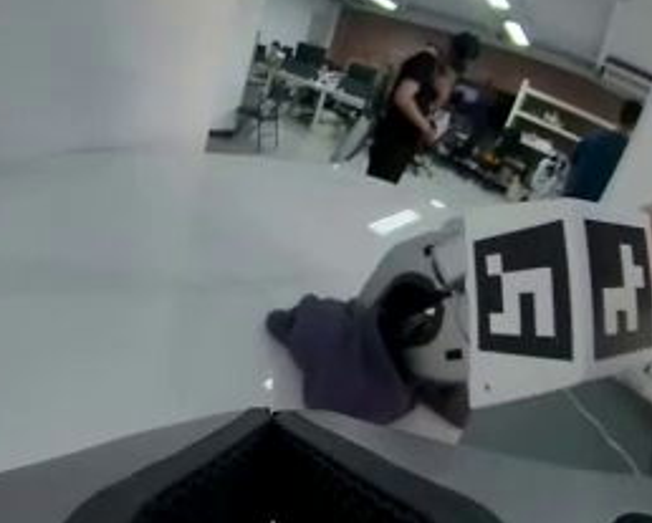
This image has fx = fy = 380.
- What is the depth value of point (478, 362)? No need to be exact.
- Roughly 17cm from the viewpoint.
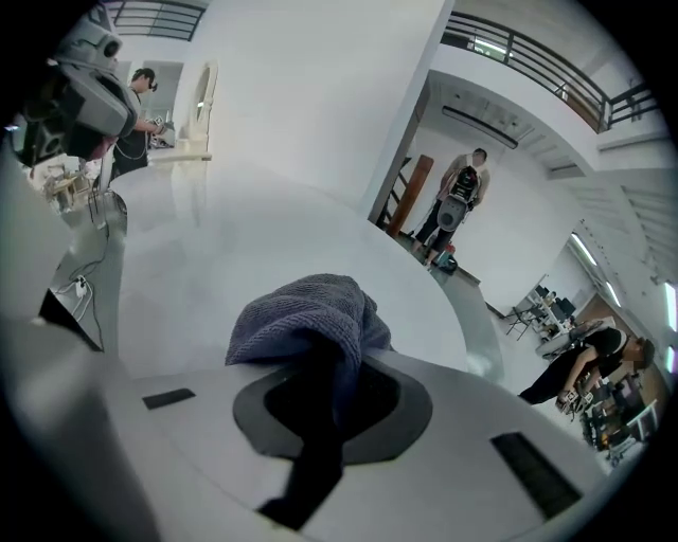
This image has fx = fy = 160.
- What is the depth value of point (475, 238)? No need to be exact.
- Roughly 241cm from the viewpoint.
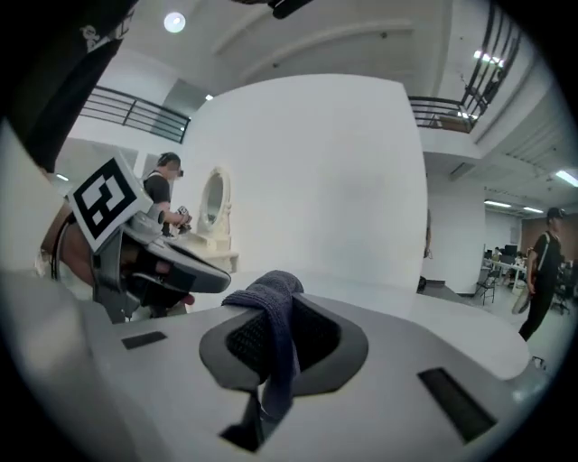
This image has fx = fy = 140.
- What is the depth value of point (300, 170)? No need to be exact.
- Roughly 87cm from the viewpoint.
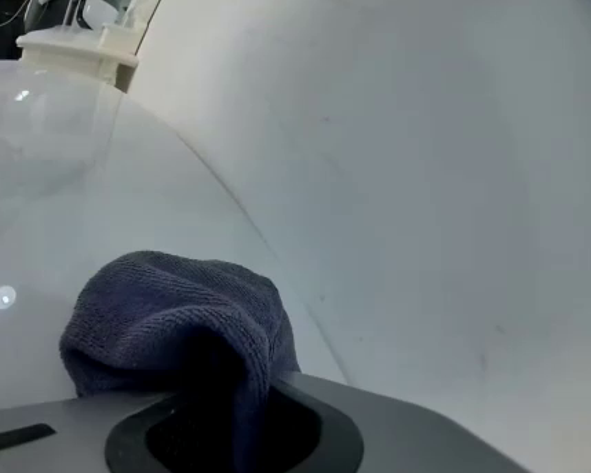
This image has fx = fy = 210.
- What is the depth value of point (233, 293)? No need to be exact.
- Roughly 9cm from the viewpoint.
